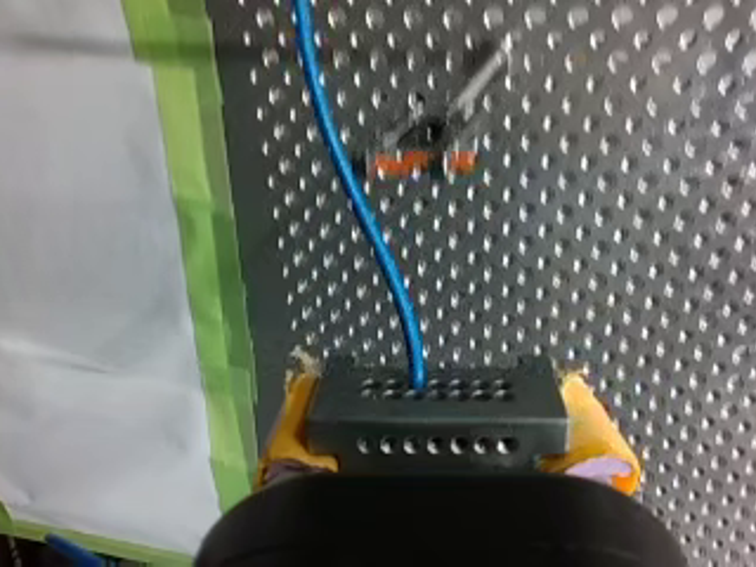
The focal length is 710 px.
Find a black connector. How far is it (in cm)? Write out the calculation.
Pixel: (435, 402)
Edge pixels: (308, 413), (563, 413)
Apparent span = 563 − 308 = 255 px
Actual span ≈ 4.3 cm
Distance = focal length × actual span / apparent span = 710 × 4.3 / 255 = 12.0 cm
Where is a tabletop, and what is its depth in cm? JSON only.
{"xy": [691, 237], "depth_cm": 37.3}
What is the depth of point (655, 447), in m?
0.446
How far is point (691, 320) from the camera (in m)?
0.397
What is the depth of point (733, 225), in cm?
36.7
